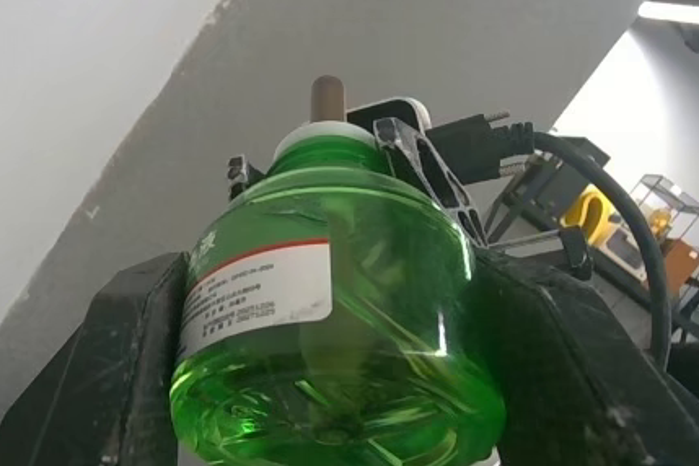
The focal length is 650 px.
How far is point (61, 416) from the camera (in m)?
0.063
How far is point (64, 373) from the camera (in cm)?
6.8
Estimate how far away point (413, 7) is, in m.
0.681
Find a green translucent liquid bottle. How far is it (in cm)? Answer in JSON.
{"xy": [328, 377], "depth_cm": 7.3}
